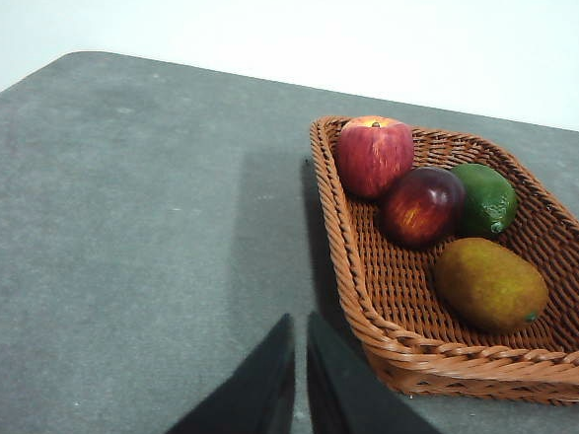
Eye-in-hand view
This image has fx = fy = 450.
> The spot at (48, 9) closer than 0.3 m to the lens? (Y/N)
N
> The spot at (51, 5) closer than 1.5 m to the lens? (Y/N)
Y
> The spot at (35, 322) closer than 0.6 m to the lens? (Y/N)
Y
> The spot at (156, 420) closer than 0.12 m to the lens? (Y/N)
N
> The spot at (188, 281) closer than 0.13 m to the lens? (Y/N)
N
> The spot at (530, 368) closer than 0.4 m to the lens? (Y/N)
Y
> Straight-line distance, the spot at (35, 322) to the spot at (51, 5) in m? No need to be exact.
about 0.56 m
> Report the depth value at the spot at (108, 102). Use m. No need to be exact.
about 0.52 m
